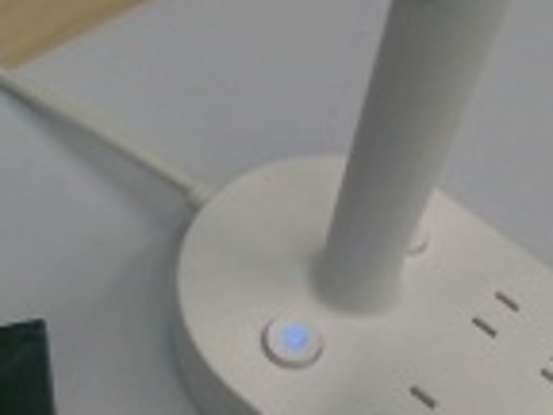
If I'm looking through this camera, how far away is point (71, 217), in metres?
Approximately 0.280m.
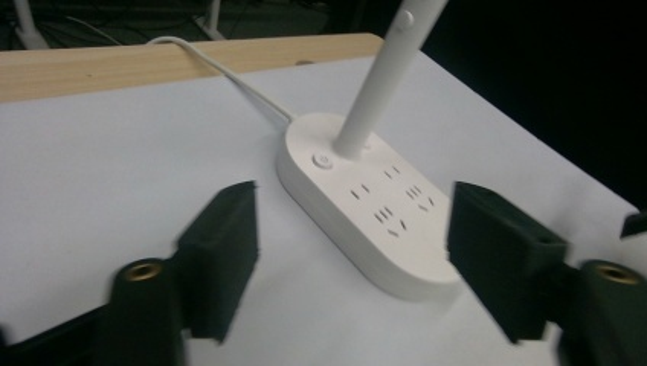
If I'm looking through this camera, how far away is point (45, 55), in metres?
Approximately 0.298m.
